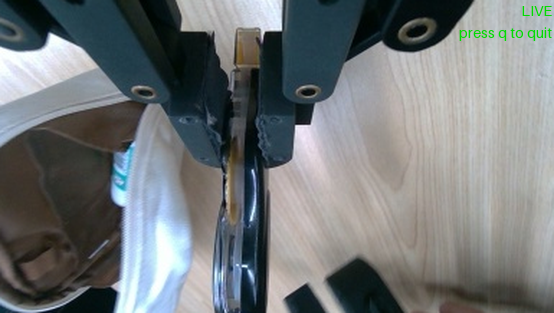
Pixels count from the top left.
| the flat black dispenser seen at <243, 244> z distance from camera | 8.8 cm. |
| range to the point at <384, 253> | 22.9 cm. |
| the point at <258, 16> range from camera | 13.9 cm. |
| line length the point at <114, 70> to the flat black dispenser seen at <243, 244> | 5.5 cm. |
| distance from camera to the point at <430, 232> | 20.0 cm. |
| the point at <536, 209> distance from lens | 16.6 cm. |
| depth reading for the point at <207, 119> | 7.8 cm. |
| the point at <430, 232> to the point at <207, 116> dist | 17.8 cm. |
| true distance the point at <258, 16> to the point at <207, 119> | 8.1 cm. |
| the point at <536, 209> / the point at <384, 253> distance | 9.6 cm. |
